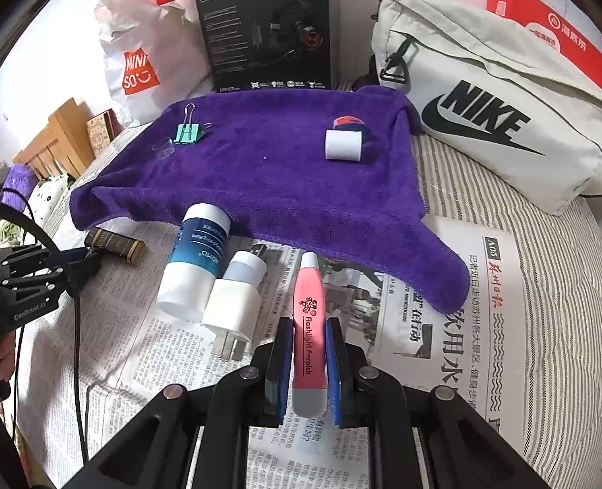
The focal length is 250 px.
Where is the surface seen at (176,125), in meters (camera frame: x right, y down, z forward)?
(-0.180, -0.175, 0.298)

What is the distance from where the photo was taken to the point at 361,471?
3.18 inches

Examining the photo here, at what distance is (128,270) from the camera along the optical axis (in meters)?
0.18

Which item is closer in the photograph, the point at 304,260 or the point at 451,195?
the point at 304,260

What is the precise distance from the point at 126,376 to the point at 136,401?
0.069ft

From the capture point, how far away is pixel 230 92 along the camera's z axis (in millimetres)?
288

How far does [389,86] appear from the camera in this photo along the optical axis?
0.776ft

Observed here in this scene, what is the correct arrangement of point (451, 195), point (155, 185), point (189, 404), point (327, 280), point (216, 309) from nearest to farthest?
1. point (189, 404)
2. point (216, 309)
3. point (327, 280)
4. point (451, 195)
5. point (155, 185)

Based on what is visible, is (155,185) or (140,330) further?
(155,185)

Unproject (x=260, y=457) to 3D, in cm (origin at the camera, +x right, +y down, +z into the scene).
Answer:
(-2.2, 10.8, 9.0)

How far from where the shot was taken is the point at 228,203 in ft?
0.52

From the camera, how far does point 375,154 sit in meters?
0.22

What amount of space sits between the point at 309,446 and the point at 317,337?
6.0 cm

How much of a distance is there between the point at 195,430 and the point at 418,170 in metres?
0.26

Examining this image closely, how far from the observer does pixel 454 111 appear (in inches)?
7.67

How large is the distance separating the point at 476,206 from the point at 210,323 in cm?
23.4

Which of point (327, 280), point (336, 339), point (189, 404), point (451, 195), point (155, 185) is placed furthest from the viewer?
point (155, 185)

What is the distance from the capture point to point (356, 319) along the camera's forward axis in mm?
140

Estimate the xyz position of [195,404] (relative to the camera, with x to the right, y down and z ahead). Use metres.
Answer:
(-0.035, 0.051, 0.063)

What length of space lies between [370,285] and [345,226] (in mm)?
42

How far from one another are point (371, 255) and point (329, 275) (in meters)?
0.03

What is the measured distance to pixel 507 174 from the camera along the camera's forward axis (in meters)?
0.19

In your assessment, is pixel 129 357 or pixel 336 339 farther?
pixel 129 357
